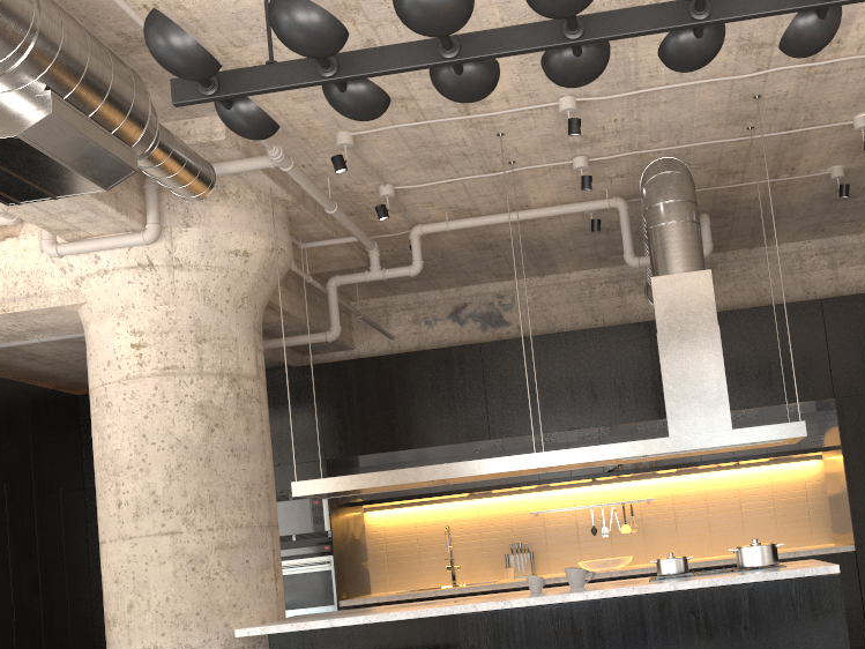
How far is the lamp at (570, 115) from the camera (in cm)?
592.1
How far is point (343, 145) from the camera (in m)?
6.01
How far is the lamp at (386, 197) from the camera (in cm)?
699.3
